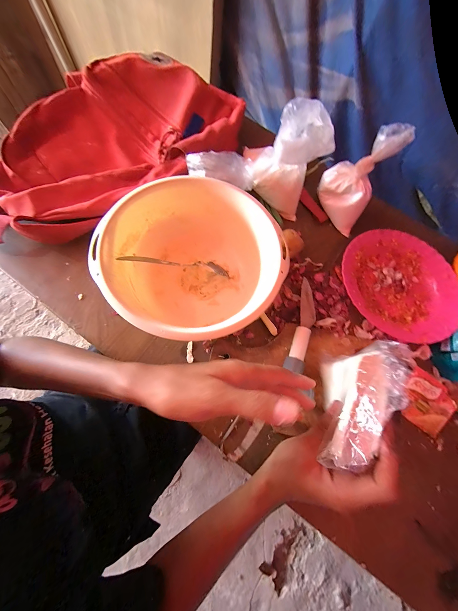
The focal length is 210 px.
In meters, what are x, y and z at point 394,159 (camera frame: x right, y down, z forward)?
(0.445, -0.394, 0.577)

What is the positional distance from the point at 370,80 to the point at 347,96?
5.5 cm

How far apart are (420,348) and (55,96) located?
0.818 m

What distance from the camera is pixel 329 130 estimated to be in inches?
13.41

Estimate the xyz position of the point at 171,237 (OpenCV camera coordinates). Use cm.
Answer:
(-10.1, -11.9, 37.7)

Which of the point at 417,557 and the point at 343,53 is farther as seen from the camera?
the point at 343,53

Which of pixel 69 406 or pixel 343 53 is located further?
pixel 343 53

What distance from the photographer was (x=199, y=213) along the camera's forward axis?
363 millimetres

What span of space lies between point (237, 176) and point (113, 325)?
1.053 ft

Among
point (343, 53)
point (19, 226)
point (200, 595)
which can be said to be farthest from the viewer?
point (343, 53)

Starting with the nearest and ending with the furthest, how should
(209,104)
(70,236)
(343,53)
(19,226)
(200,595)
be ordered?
(200,595), (19,226), (70,236), (209,104), (343,53)

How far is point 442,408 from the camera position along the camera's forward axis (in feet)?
1.087

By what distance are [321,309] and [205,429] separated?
0.890 ft

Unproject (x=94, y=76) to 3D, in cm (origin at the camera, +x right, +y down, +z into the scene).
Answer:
(-26.0, -44.3, 41.6)

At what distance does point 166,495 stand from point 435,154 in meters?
1.435

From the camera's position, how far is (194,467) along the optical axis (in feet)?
3.051

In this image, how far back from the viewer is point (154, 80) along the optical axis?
17.74 inches

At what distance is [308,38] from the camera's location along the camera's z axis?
53.3 centimetres

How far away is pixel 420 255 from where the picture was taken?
1.381 feet

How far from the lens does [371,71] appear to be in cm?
48.8

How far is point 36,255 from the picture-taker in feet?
1.215

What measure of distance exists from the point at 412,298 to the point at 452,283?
0.270 feet

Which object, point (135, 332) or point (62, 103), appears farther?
point (62, 103)
